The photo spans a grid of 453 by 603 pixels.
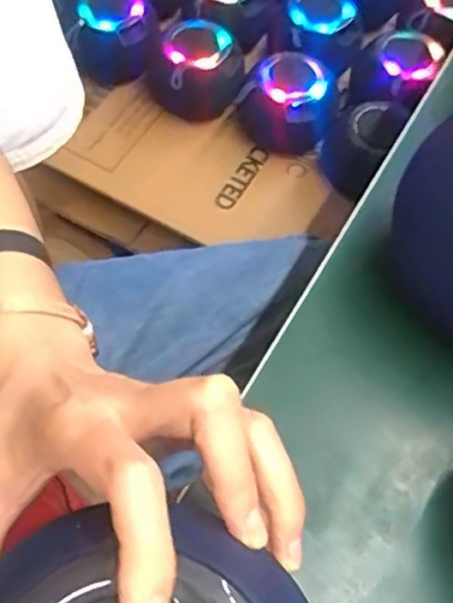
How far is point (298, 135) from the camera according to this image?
87.1cm

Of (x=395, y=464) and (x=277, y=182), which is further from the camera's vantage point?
(x=277, y=182)

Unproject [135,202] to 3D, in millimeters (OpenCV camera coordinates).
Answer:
(-123, -134, 884)

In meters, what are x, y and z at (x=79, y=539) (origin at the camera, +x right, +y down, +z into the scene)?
(-0.048, 0.078, 0.212)

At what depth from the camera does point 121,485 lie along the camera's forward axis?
0.200 metres

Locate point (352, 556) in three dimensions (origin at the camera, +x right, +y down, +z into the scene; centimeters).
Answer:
(5.7, 11.6, 30.3)

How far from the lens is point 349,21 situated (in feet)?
3.019

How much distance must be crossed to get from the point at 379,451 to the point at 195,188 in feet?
2.040

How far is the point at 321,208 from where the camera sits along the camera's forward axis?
0.886 metres

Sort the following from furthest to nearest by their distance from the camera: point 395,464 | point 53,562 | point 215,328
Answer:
point 215,328 > point 395,464 > point 53,562

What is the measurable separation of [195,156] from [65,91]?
0.953 ft

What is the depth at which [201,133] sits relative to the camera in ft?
2.977

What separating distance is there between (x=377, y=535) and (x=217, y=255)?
355 mm

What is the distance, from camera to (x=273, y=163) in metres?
0.914

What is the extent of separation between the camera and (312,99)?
840 millimetres

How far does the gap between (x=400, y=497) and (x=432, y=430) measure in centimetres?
4.0

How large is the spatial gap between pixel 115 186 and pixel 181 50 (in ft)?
0.648

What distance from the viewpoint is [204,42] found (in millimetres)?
887

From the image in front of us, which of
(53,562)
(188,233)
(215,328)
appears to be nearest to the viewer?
(53,562)

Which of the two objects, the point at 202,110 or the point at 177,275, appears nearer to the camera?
the point at 177,275

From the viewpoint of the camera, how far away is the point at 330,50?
93.5cm

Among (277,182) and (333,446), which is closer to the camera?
(333,446)

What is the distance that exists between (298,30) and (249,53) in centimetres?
7.3
